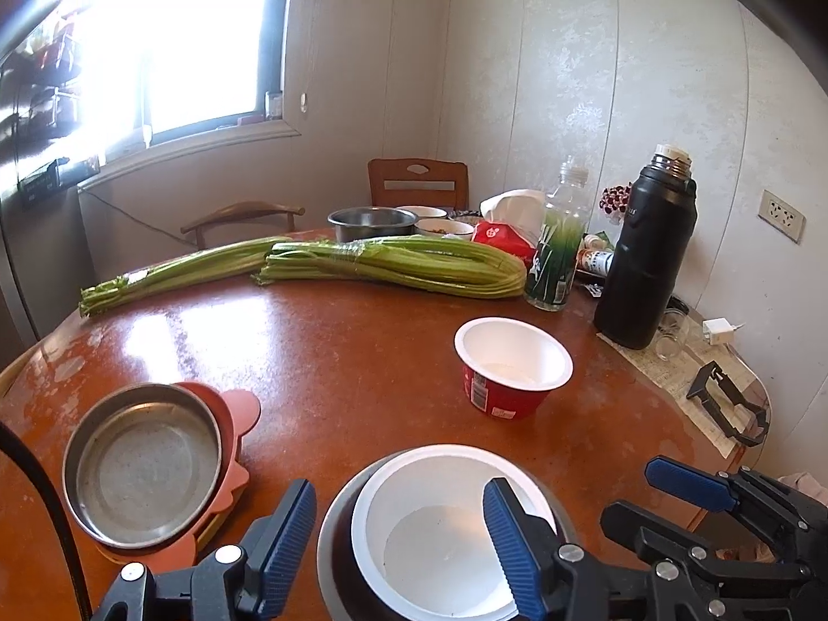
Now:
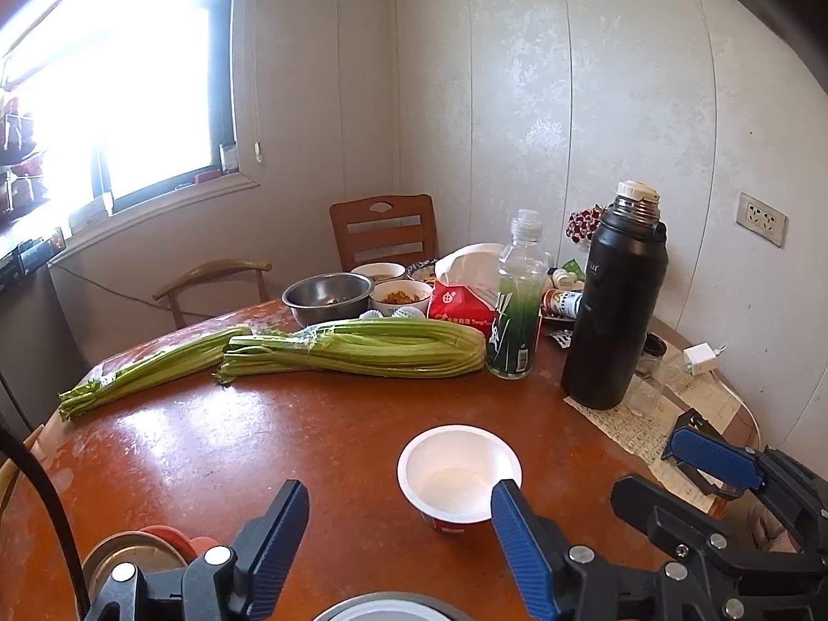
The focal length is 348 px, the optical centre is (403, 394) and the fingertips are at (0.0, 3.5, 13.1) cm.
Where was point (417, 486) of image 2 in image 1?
[474, 357]
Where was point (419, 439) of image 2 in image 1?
[473, 323]
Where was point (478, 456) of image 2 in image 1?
[528, 351]
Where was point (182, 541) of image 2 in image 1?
[212, 394]
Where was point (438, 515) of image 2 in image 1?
[495, 378]
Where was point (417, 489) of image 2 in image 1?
[474, 358]
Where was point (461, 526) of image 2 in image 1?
[513, 405]
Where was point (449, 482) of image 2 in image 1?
[498, 370]
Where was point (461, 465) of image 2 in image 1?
[509, 362]
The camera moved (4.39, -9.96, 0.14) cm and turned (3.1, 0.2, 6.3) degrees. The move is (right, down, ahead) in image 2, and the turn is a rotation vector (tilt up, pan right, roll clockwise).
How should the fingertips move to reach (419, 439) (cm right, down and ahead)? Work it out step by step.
Match in image 1: (473, 323)
Lens distortion: small
Corrected for the turn = (473, 323) rotated by (-3.1, -0.2, -6.3) degrees = (464, 335)
Disparity in y = 335 - 439 = -104 px
Pixels from centre = 335 - 394 = -59 px
Depth = (focal length * move down - pixels from centre * move ahead) / disparity = (348 * (-9.96) - (-59) * 0.14) / (-104) = (-3466.08 - (-8.26)) / (-104) = -3457.82 / (-104) = 33.2 cm
Right of the camera = (x - centre x) * depth / focal length = (419 - 403) * 33.2 / 348 = 1.5 cm
Down from the camera = (y - centre y) * depth / focal length = (439 - 394) * 33.2 / 348 = 4.3 cm
Offset = (right, down, depth) - fingertips = (1.5, 4.3, 33.2) - (0.0, 3.5, 13.1) = (1.5, 0.8, 20.1) cm
Between the fingers? no
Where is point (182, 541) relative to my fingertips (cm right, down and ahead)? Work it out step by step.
Match in image 1: (212, 394)
Lens distortion: too large to triangulate
Estimated depth: about 24.0 cm
Right of the camera: about -19.3 cm
Down from the camera: about 12.9 cm
Offset = (right, down, depth) - fingertips = (-19.3, 12.9, 24.0) - (0.0, 3.5, 13.1) = (-19.3, 9.4, 10.9) cm
Between the fingers? no
